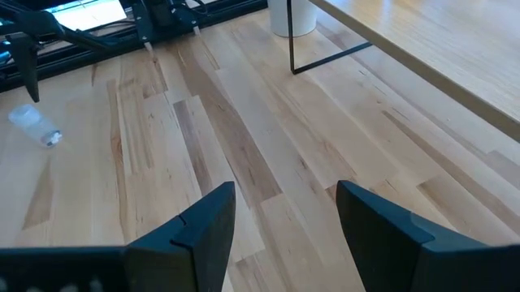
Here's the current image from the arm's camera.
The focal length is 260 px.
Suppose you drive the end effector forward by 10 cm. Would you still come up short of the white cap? Yes.
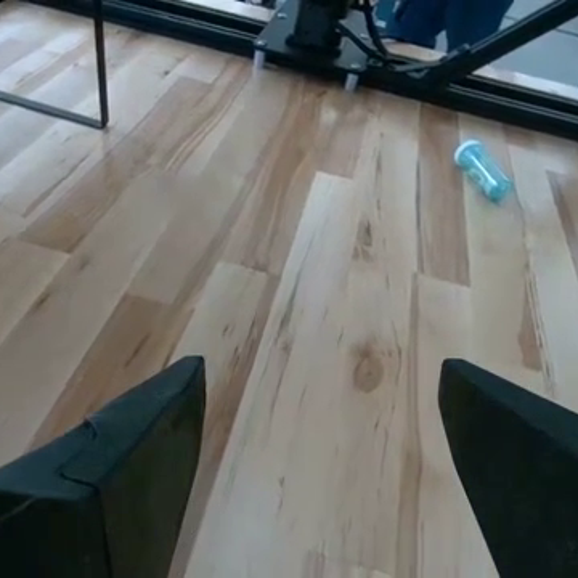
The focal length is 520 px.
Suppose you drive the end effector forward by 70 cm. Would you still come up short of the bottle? No.
